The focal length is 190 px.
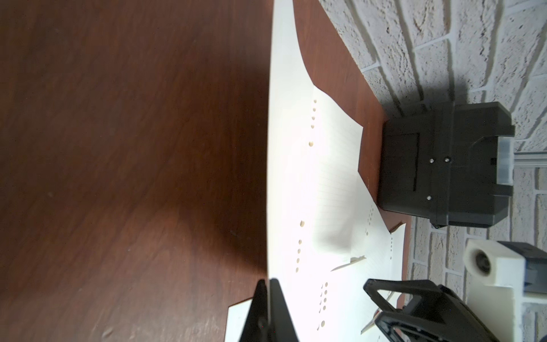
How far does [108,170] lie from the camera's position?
102 millimetres

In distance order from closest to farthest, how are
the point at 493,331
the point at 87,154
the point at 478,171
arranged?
the point at 87,154 → the point at 493,331 → the point at 478,171

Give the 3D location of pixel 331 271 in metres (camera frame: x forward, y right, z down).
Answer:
(0.264, 0.084, 0.126)

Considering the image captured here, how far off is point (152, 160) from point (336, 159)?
8.72 inches

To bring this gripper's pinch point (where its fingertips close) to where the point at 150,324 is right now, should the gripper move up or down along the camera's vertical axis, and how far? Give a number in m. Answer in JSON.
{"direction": "down", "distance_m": 0.037}

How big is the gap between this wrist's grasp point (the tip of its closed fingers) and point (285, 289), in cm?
12.1

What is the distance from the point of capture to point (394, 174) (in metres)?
0.388

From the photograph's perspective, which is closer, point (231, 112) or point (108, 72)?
point (108, 72)

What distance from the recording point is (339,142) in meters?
0.270

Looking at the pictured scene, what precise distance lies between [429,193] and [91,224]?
0.449 m

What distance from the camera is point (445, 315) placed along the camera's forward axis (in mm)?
194

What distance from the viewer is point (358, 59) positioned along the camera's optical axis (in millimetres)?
341

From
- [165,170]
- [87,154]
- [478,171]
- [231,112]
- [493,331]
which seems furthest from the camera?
[478,171]

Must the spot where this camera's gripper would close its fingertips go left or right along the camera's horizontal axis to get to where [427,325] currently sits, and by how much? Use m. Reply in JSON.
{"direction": "right", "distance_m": 0.145}

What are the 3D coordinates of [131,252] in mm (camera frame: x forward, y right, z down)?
(110, -80, 43)

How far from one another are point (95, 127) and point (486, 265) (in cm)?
30.9

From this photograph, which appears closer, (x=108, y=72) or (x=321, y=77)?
(x=108, y=72)

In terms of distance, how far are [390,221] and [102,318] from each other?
0.548 meters

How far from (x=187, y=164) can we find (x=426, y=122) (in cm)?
42.6

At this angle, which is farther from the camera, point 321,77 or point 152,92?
point 321,77

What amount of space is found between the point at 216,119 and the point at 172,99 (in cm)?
3.1

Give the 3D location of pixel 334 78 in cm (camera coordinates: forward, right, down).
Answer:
(26.2, 8.8, -12.2)

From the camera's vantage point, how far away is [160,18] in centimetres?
11.6

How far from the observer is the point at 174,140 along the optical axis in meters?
0.124

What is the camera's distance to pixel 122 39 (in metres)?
0.104

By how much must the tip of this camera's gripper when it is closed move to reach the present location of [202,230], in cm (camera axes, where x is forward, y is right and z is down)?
(4.3, -4.9, -1.2)

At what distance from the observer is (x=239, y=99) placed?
157mm
